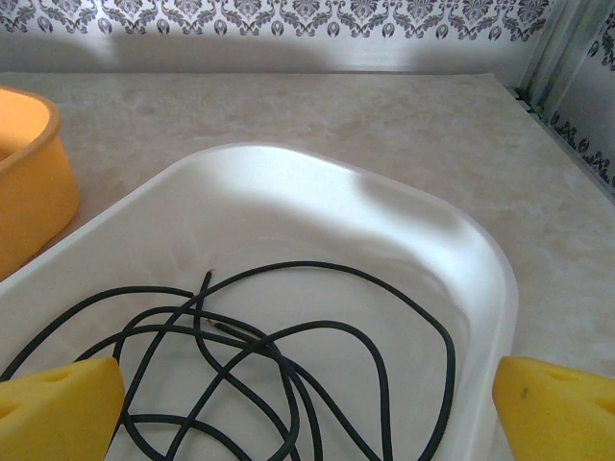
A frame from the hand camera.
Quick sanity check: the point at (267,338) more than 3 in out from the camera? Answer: Yes
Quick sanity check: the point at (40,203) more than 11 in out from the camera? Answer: No
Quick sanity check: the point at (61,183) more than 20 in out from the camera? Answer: No
